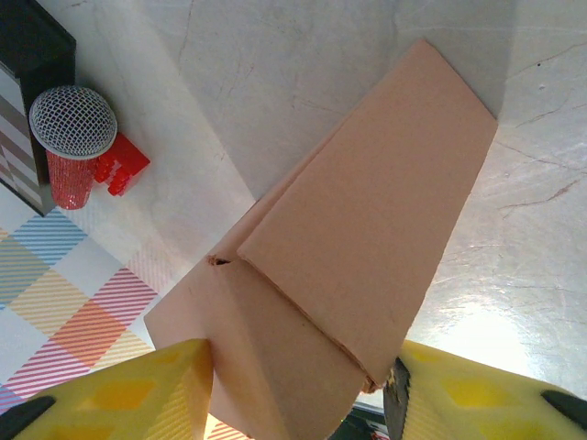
the spot at x=387, y=344 distance from lens ... 8.2 cm
the spot at x=515, y=338 distance from lens ... 20.2 cm
the spot at x=65, y=395 distance from lens ... 6.4 cm
the spot at x=510, y=243 distance from lens ... 15.7 cm
the spot at x=546, y=139 distance from lens ... 11.9 cm
the spot at x=408, y=54 distance from lens ... 11.0 cm
the spot at x=563, y=131 camera range ... 11.5 cm
